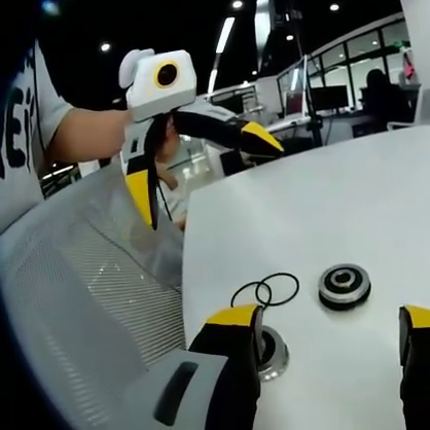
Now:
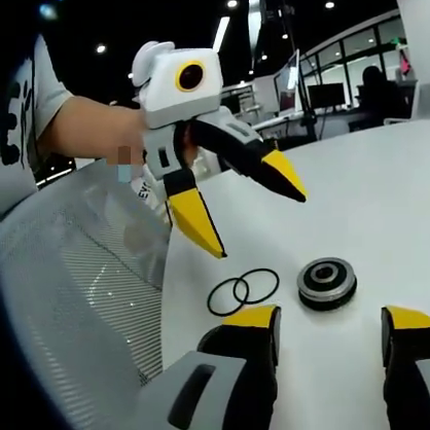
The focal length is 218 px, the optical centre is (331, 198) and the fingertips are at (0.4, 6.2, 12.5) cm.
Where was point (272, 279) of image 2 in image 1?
[292, 283]
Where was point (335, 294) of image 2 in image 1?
[352, 296]
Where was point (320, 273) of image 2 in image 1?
[339, 278]
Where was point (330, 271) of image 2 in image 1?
[348, 276]
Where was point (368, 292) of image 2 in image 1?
[380, 295]
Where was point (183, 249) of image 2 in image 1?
[199, 253]
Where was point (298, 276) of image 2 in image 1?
[319, 280]
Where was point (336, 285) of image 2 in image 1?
[353, 289]
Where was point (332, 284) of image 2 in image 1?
[350, 288]
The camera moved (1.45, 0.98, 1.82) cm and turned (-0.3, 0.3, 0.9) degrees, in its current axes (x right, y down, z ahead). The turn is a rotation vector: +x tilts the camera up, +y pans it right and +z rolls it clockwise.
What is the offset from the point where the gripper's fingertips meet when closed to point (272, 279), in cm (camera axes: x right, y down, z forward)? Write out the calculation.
In image 1: (292, 283)
Lens distortion: too large to triangulate
Estimated depth ≈ 17.8 cm
Right of the camera ≈ -5.2 cm
Down from the camera ≈ 7.1 cm
Offset = (right, down, depth) - fingertips = (-5.2, 7.1, 17.8) - (0.4, 6.2, 12.5) = (-5.6, 0.9, 5.3) cm
Would closing now pinch that exact spot? no
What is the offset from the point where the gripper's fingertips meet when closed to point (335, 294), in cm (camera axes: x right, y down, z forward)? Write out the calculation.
In image 1: (352, 296)
Lens distortion: too large to triangulate
Estimated depth ≈ 13.4 cm
Right of the camera ≈ 0.3 cm
Down from the camera ≈ 6.3 cm
Offset = (right, down, depth) - fingertips = (0.3, 6.3, 13.4) - (0.4, 6.2, 12.5) = (-0.1, 0.1, 0.9) cm
Would closing now pinch that exact spot? maybe
